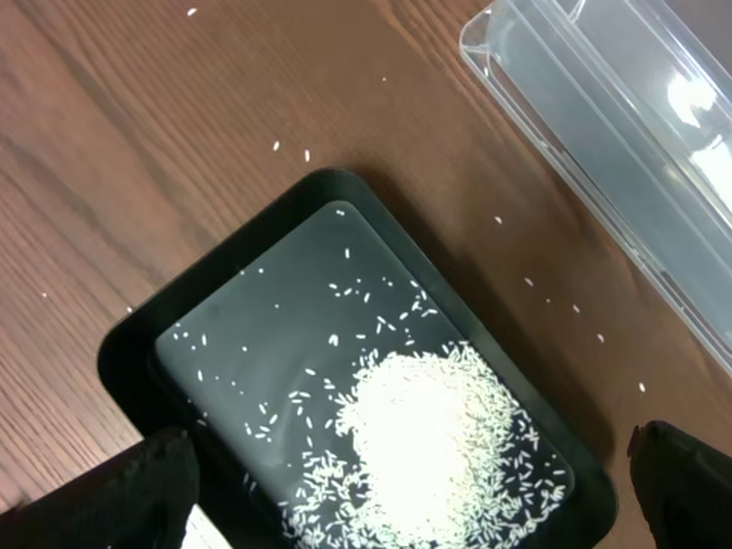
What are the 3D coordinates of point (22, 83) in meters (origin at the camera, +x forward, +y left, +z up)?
(0.354, 0.232, 0.130)

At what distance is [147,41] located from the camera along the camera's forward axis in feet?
1.161

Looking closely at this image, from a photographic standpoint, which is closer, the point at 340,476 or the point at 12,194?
the point at 340,476

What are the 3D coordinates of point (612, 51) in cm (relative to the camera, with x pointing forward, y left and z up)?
(34.0, -17.7, 16.1)

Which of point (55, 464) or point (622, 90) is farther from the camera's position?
point (55, 464)

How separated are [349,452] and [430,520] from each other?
0.220 feet

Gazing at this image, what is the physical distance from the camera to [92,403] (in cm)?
33.0

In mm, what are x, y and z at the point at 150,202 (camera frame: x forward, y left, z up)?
(342, 142, 48)

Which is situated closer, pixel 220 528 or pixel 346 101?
pixel 220 528

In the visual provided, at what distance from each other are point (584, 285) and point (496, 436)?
117 mm

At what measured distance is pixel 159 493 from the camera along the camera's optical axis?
0.088 m

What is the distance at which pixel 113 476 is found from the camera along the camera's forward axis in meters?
0.077

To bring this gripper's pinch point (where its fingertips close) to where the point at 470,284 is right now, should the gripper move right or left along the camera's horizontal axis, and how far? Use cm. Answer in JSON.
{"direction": "right", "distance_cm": 6.2}

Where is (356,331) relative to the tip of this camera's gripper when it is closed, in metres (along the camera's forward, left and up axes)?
(0.229, 0.014, -0.003)

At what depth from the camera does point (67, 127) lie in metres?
0.350

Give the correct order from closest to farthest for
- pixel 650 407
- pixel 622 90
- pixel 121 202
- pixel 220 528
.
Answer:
1. pixel 622 90
2. pixel 220 528
3. pixel 650 407
4. pixel 121 202

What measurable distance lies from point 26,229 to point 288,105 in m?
0.190

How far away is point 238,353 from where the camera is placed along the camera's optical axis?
0.326 meters

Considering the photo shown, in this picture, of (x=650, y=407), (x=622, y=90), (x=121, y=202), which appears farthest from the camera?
(x=121, y=202)

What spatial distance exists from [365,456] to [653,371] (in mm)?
200

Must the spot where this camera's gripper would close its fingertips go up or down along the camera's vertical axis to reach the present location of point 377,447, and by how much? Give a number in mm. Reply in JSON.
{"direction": "down", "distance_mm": 77}

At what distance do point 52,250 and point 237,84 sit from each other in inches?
6.45

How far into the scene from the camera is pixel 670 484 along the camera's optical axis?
73mm

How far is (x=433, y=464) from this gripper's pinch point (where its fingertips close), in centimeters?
23.8

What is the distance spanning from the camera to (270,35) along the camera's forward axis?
35.1 cm

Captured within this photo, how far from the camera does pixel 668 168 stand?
238 mm

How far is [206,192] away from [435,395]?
20.2 centimetres
